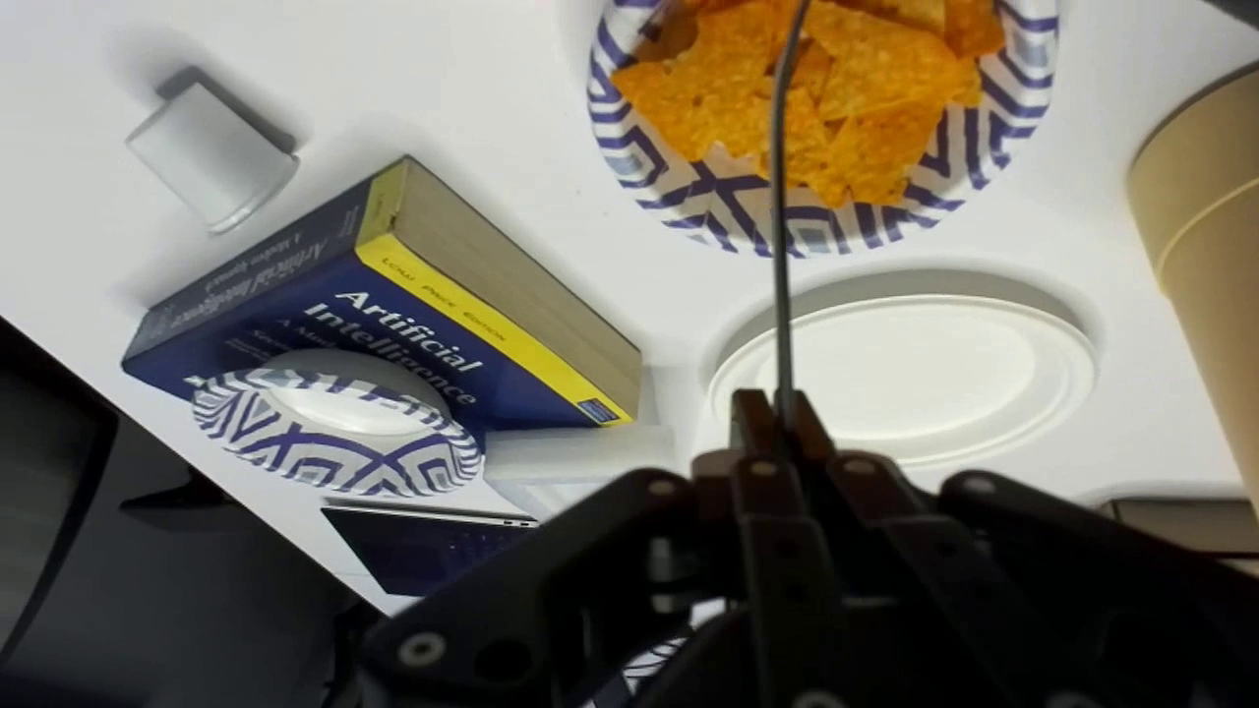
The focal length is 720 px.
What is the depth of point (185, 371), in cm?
41.0
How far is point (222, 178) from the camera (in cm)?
28.6
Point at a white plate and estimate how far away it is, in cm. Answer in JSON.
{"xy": [334, 419], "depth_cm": 43.9}
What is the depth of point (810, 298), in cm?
38.0
